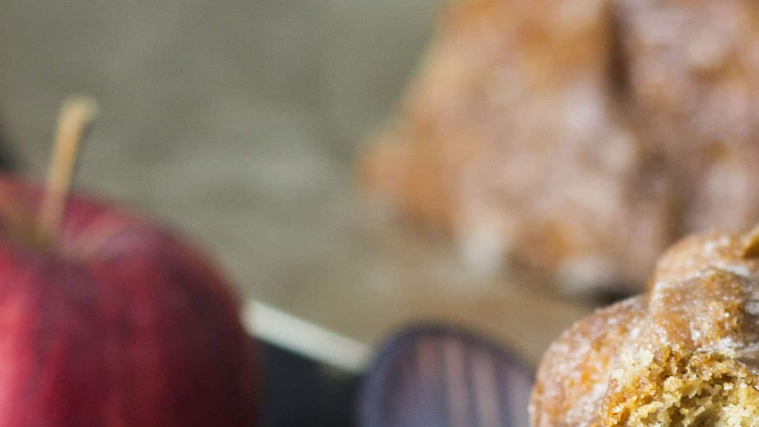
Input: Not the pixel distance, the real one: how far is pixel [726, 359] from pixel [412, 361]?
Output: approx. 0.128 meters
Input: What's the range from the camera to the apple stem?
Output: approx. 0.514 meters
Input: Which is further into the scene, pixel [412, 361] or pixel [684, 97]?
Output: pixel [684, 97]
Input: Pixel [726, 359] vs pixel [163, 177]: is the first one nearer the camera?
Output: yep
